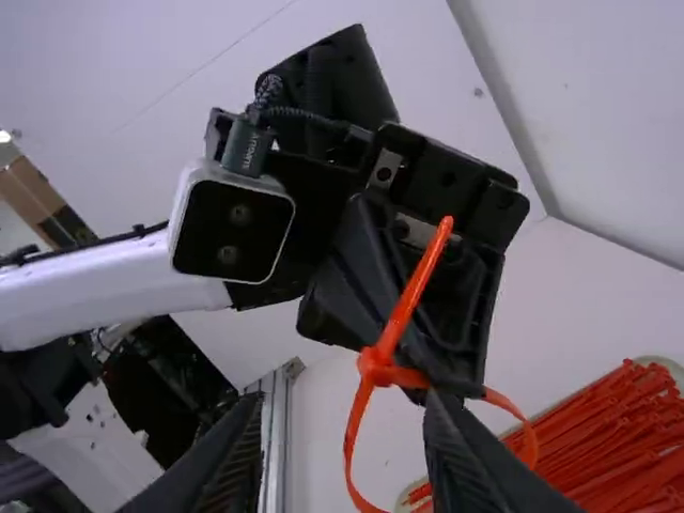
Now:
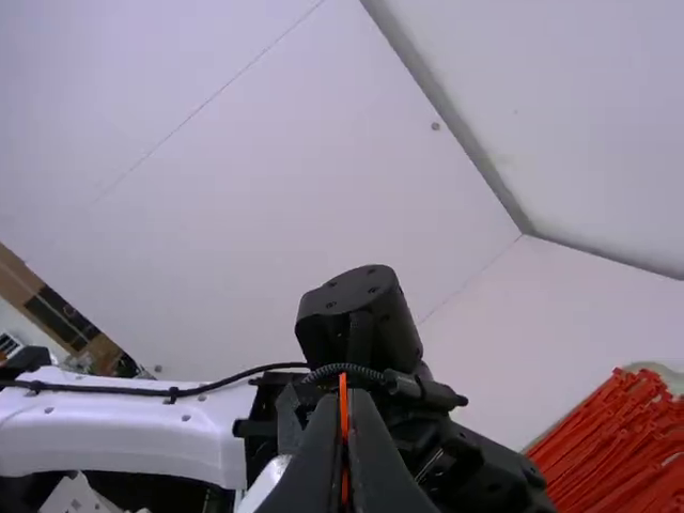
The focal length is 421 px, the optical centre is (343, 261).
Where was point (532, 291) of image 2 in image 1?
[551, 273]
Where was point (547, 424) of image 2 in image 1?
[548, 403]
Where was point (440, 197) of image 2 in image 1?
hidden
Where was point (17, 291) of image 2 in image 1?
[34, 211]
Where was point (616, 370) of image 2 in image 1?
[626, 360]
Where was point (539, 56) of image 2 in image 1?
[607, 25]
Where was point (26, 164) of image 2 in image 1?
[56, 78]
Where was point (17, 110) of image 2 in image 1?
[50, 19]
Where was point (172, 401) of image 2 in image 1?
moved
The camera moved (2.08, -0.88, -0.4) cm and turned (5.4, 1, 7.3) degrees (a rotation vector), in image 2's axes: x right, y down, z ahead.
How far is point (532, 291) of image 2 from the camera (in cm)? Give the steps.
Same point in image 1: (551, 273)
Lens distortion: small
With the camera's turn undone = (551, 273) rotated by (-5.4, -1, -7.3) degrees = (545, 286)
Parallax in x = 545 - 532 = 13 px
Pixels from centre = 545 - 343 = 202 px
Depth = (focal length * move right - pixels from centre * move ahead) / parallax = (421 * 2.08 - 202 * (-0.4)) / 13 = (875.68 - (-80.8)) / 13 = 956.48 / 13 = 73.6 cm
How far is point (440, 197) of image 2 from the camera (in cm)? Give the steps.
Same point in image 1: hidden, so can't triangulate
Estimated depth ≈ 85.3 cm
